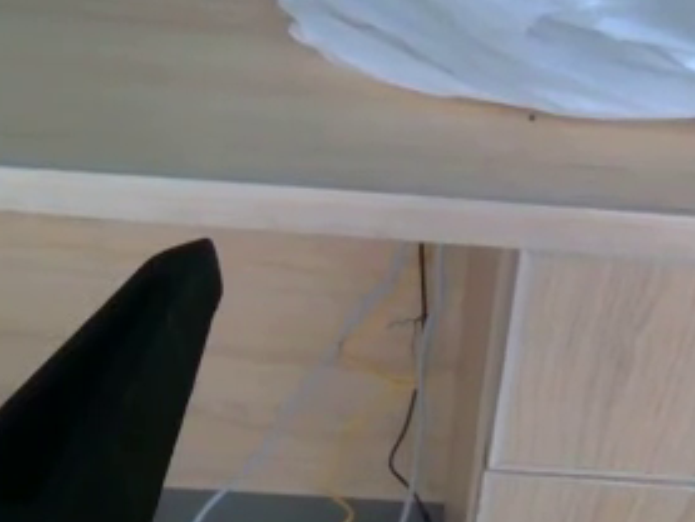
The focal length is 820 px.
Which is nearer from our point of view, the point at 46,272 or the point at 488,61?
the point at 488,61

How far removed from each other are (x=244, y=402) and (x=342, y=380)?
143mm

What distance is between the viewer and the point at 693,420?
1.070ft

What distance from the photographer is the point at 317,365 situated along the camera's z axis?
101.6 centimetres

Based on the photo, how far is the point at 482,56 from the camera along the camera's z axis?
27.7cm

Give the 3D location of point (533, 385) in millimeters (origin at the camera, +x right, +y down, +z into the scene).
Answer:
(75, 51, 325)

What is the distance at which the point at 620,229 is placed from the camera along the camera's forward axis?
26.3 cm

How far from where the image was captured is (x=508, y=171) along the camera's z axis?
27.9 cm

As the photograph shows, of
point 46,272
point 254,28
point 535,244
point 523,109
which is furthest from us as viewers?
point 46,272

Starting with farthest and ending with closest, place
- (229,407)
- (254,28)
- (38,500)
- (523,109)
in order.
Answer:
1. (229,407)
2. (254,28)
3. (523,109)
4. (38,500)

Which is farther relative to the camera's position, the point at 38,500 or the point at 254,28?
the point at 254,28

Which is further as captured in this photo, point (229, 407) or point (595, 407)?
point (229, 407)

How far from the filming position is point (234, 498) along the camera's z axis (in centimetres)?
121.9

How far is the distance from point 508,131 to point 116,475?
0.762ft

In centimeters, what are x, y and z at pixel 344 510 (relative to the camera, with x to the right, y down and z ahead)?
(-0.2, 36.3, 118.8)

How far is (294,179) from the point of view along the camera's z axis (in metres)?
0.278

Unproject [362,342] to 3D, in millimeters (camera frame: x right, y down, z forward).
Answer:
(19, 98, 976)

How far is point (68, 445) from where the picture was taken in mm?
89

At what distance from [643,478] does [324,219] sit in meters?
0.195

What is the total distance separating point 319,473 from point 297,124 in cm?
93.5

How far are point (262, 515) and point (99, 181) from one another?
3.252 ft

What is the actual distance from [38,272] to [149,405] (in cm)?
92.4

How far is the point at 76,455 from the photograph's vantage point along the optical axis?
0.284 ft
